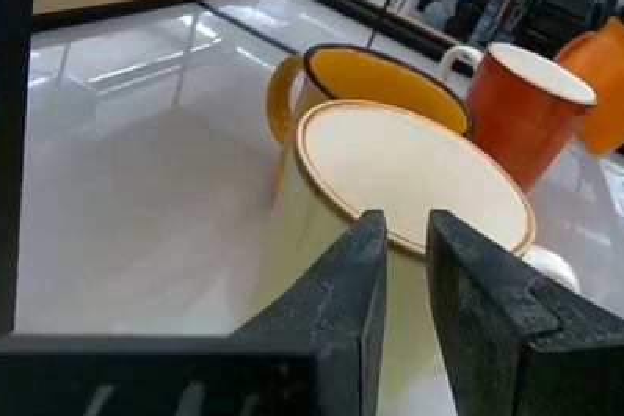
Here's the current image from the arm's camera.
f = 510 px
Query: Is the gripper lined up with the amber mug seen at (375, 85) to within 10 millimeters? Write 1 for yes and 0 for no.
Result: 0
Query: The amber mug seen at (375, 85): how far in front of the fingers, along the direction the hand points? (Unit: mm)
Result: ~259 millimeters
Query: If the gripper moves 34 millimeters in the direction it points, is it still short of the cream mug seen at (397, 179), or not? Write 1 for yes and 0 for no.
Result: 1
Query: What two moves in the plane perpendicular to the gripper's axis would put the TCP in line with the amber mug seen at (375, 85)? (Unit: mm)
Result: 2 millimeters left, 23 millimeters down
